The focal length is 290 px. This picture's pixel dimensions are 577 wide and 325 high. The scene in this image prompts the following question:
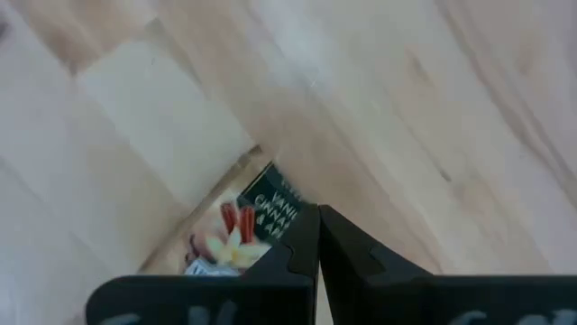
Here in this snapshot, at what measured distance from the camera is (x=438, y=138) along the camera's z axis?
5.79 inches

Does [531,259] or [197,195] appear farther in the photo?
[531,259]

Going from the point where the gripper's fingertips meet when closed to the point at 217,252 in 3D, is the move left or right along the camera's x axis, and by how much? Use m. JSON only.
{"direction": "left", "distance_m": 0.044}

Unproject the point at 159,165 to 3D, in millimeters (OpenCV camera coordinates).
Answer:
(-58, 1, 129)

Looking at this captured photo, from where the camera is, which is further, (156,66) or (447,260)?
(447,260)

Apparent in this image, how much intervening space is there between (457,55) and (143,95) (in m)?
0.151

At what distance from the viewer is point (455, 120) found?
148mm

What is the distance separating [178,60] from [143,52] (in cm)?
1.5

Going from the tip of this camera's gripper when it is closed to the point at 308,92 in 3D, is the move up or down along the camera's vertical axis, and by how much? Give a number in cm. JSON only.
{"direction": "up", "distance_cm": 5.2}

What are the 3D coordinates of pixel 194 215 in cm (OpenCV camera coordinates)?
(-4.3, 2.3, 13.3)

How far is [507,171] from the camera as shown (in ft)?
0.504

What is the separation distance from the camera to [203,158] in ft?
0.433

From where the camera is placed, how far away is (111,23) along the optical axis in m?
0.123

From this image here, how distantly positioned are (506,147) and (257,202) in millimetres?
133

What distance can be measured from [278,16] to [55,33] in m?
0.094

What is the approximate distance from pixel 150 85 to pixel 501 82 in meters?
0.173

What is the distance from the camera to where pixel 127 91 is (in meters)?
0.126

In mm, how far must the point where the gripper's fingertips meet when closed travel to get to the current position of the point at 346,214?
38

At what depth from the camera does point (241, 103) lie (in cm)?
13.3

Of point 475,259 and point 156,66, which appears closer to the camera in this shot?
point 156,66

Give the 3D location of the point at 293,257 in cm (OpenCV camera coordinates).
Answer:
(0.1, 2.1, 6.6)

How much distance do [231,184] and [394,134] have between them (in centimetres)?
8.2

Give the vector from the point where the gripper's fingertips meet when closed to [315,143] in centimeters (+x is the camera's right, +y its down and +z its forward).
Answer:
(0.2, -2.9, 2.9)

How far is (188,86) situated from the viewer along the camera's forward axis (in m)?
0.129

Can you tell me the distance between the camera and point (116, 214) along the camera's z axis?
0.420 ft
